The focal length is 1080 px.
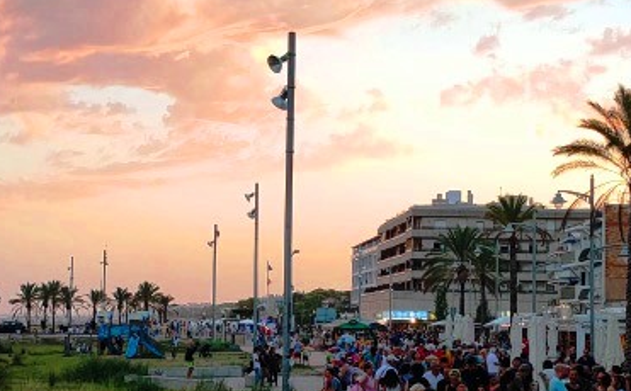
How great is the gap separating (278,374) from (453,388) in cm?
2048

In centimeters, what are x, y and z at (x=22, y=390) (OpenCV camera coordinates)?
(-1015, 676, 3648)

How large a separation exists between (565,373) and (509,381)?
2.33 m

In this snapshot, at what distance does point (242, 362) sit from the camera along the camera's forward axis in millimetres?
55696

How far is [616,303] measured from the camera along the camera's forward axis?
219 ft

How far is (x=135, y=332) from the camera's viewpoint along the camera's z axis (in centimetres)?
6084

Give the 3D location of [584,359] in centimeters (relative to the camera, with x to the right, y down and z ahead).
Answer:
(755, 467, 3106)

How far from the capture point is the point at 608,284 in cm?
7133

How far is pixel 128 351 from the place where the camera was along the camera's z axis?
5947cm

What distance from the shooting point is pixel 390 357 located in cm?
3363

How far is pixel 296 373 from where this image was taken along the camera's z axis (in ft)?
162

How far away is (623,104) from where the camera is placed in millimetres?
35841

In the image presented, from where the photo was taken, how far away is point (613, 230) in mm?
71882

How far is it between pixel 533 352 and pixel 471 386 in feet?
64.5

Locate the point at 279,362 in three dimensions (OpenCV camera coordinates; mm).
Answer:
(-1404, 6478, 41396)

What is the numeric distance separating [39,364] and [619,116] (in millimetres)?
30038
